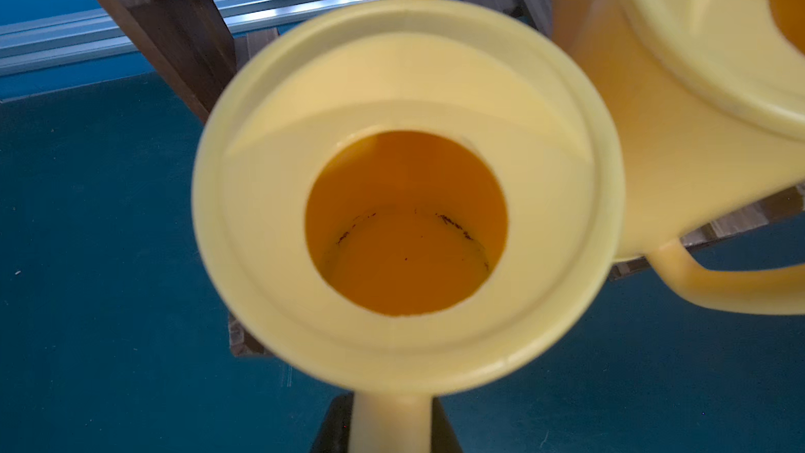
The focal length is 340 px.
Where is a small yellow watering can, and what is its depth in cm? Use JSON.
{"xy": [459, 142], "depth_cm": 7.0}
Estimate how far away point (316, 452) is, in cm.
6.5
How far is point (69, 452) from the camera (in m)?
0.286
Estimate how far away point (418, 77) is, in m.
0.073
